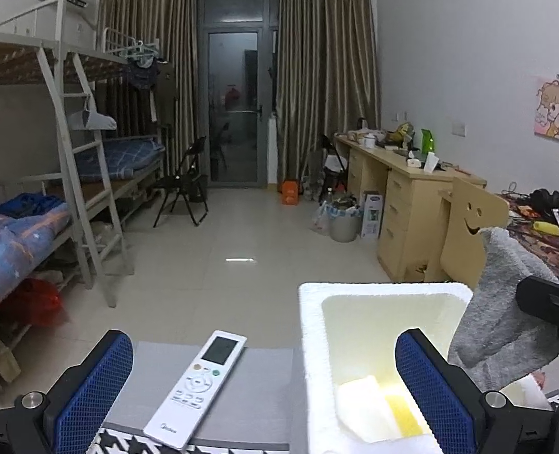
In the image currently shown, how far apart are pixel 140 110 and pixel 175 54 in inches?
29.90

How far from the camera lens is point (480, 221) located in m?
1.007

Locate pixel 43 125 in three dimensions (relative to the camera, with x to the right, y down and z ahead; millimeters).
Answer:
(-2166, -972, 2251)

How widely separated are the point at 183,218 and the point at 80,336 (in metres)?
1.698

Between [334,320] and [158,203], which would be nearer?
[334,320]

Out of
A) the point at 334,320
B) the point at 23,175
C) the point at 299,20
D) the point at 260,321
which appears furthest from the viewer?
the point at 299,20

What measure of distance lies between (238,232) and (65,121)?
1.688m

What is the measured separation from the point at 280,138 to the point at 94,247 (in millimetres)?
2535

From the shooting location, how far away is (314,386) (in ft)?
0.570

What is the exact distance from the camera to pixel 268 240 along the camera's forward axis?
2.530m

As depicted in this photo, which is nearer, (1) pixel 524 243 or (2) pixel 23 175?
(1) pixel 524 243

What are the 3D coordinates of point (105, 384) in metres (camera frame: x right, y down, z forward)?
(-0.054, 0.049, 0.080)

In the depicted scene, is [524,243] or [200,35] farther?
[200,35]

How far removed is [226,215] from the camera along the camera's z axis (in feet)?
9.847

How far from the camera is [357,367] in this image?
29.8 cm

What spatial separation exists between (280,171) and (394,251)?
2032 mm

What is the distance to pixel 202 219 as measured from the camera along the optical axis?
2.885 meters

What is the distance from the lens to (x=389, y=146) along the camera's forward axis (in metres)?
2.647

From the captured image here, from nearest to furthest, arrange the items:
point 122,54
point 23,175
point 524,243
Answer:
1. point 524,243
2. point 23,175
3. point 122,54

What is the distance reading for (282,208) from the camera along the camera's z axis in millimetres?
3222

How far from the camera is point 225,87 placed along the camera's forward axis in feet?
11.335

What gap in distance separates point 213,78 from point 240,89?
0.351m

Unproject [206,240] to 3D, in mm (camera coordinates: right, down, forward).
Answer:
(-579, 104, 2490)
